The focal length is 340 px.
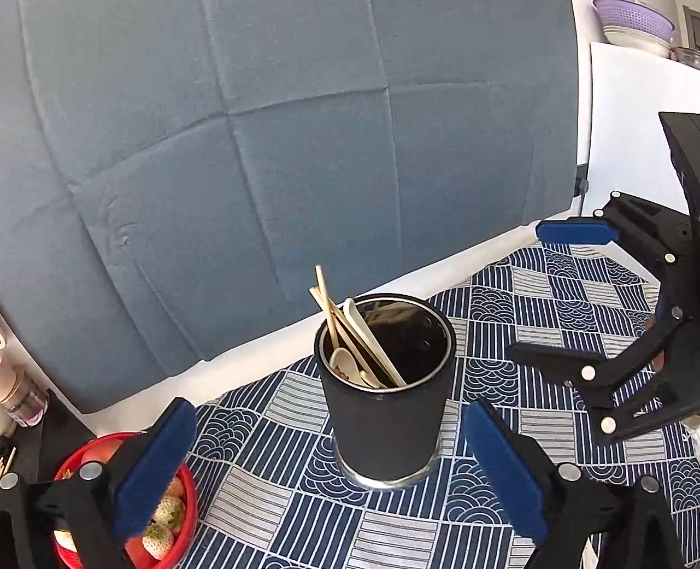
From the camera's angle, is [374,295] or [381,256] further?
[381,256]

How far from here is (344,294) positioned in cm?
52.7

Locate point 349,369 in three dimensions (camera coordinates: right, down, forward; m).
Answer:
(0.000, 0.069, 0.269)

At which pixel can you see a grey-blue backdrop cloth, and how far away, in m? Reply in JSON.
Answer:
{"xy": [248, 132], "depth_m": 0.338}

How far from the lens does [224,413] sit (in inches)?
15.07

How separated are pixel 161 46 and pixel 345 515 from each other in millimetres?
513

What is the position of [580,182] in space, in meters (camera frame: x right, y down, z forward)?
(0.639, -0.292, 0.743)

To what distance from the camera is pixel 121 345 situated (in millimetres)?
374

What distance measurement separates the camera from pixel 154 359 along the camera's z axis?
411 millimetres

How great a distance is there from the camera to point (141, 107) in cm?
26.6

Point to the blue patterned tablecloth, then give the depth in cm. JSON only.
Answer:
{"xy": [308, 547], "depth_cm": 24.5}

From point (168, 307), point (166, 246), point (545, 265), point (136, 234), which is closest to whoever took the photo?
point (136, 234)

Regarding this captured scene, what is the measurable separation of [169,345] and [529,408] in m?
0.479

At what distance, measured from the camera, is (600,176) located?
2.321 feet

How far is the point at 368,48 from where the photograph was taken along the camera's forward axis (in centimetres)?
35.0

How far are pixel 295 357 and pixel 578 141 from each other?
0.858 meters

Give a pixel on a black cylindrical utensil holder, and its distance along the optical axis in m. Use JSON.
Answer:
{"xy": [387, 405], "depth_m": 0.212}

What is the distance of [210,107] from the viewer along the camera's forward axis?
0.997 ft

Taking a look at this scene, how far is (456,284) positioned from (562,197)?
1.525 feet

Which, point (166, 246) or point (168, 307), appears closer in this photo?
point (166, 246)
